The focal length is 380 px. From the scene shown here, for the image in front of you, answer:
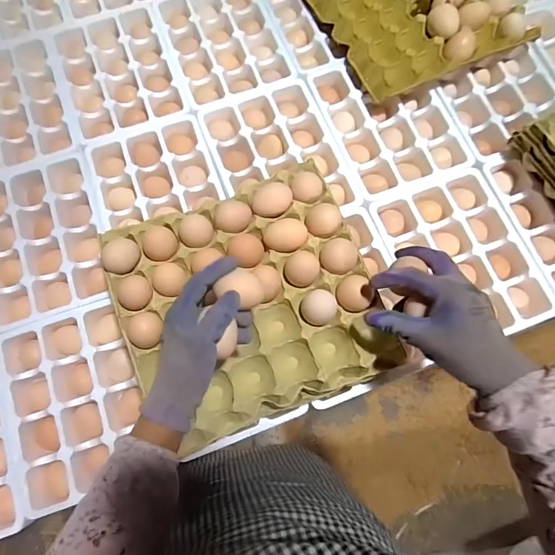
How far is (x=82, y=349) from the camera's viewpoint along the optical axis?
49.6cm

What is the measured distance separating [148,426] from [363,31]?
0.633m

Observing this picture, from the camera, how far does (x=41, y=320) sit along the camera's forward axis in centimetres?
49.7

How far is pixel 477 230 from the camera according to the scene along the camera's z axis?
61.8 cm

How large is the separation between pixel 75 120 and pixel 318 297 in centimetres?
47.4

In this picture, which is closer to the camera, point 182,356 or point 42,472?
point 182,356

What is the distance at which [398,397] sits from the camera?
1.350 metres

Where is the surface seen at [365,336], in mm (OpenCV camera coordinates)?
(106, 74, 488)

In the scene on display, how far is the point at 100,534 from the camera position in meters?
0.278

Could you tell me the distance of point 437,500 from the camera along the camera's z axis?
50.96 inches

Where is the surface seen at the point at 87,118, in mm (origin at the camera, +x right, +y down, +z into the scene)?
(-304, -253, 589)

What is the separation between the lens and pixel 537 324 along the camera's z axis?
56.4cm

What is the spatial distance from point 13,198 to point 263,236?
1.285 ft

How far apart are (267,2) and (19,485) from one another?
811mm

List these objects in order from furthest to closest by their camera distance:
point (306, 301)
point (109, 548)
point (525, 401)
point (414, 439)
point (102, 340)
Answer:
point (414, 439), point (102, 340), point (306, 301), point (525, 401), point (109, 548)

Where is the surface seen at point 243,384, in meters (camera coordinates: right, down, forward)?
(-0.042, 0.126, 0.448)

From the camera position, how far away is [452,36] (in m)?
0.610

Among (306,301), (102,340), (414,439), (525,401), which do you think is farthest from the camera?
(414,439)

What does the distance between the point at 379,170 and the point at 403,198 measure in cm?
5.9

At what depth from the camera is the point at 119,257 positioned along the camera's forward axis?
44.5 centimetres

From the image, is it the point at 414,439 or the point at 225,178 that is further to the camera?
the point at 414,439

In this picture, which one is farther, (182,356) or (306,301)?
(306,301)

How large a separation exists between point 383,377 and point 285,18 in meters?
0.611
